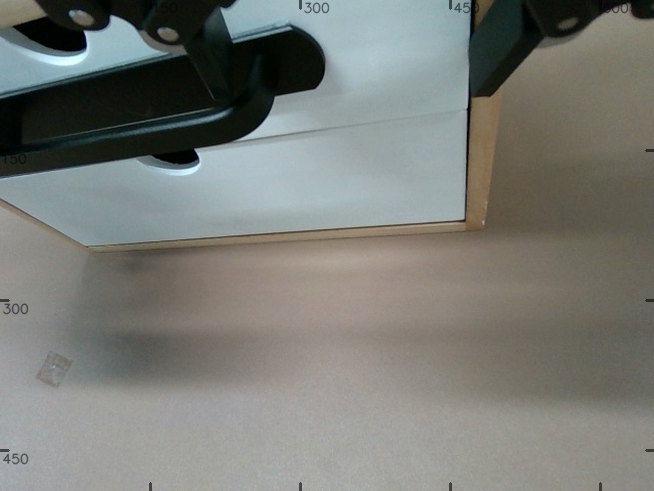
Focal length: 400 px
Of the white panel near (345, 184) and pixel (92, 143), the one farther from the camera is the white panel near (345, 184).
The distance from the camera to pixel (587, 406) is 20.6 cm.
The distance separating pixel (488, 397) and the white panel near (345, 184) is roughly 14.7 cm.
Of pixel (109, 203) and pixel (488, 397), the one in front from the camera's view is pixel (488, 397).
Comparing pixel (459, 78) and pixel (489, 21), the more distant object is pixel (459, 78).
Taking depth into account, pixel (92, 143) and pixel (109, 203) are 12.5 cm apart.
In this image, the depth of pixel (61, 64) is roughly 17.7 cm.
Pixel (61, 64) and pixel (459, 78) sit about 17.6 cm from each other.
